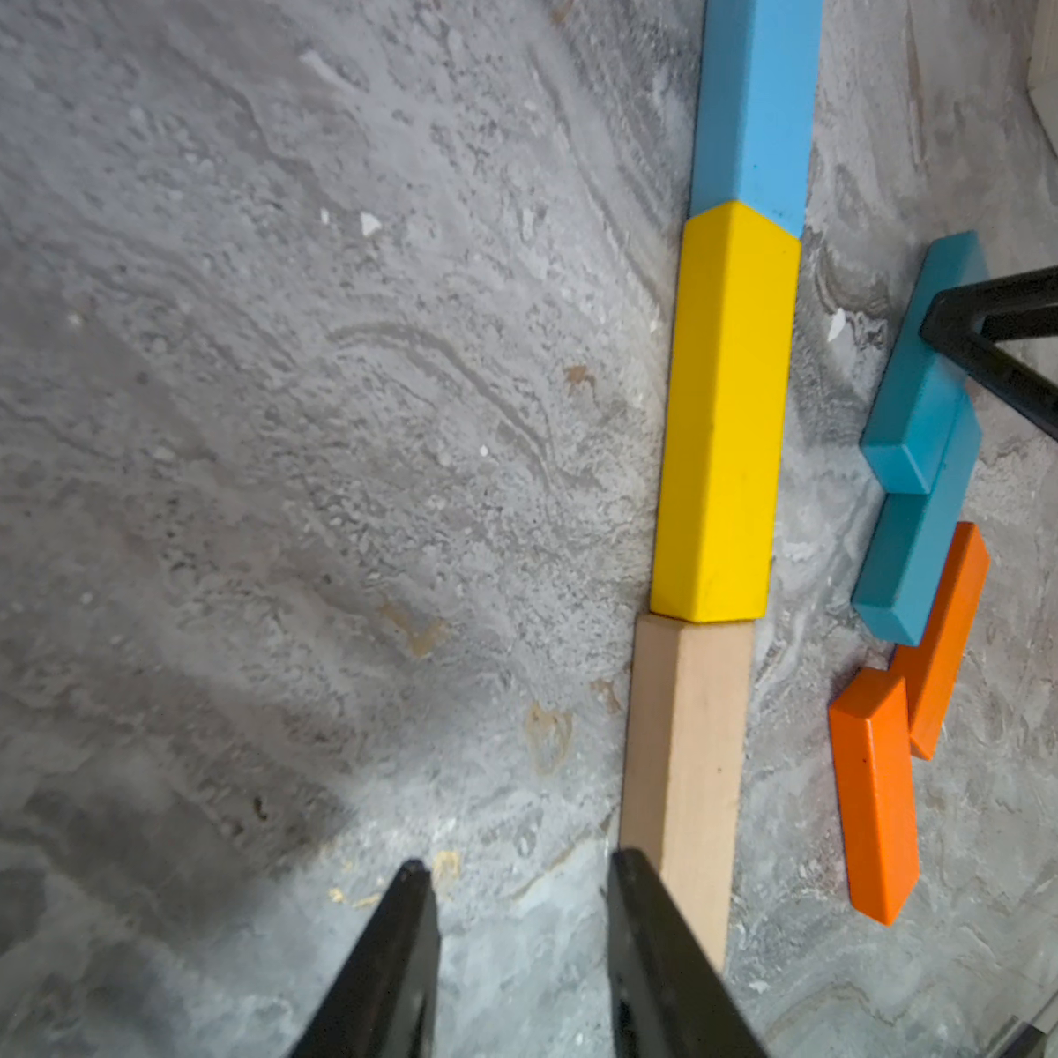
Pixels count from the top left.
How long is the orange block at (869, 711) please in centimeters?
=> 8.9 centimetres.
Which one's nearer, the orange block at (869, 711) or the yellow block at (741, 255)?
=> The yellow block.
What is the distance between the orange block at (869, 711) and the yellow block at (741, 255), measured point to point in centimeters?
=> 14.8 centimetres.
Grasp planning: width of the orange block at (869, 711) in centimeters?
=> 2.9 centimetres.
